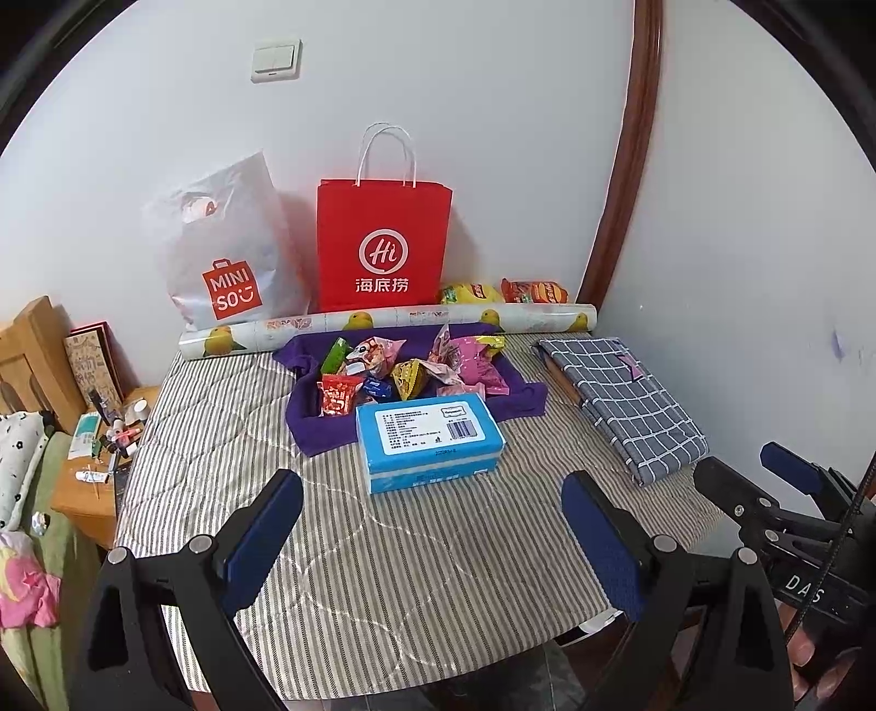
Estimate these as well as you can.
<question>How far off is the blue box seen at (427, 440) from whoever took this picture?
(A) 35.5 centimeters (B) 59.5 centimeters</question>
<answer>A</answer>
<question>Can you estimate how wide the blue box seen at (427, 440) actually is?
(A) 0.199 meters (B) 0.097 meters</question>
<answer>B</answer>
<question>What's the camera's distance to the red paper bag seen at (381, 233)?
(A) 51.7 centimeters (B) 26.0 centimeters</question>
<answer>A</answer>
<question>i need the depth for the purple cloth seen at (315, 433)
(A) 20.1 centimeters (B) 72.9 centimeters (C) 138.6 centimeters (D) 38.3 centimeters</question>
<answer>D</answer>
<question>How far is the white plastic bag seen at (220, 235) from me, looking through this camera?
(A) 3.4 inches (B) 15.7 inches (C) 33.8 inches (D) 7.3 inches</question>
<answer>B</answer>
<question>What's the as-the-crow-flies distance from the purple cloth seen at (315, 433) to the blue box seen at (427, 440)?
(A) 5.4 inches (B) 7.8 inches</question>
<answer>A</answer>
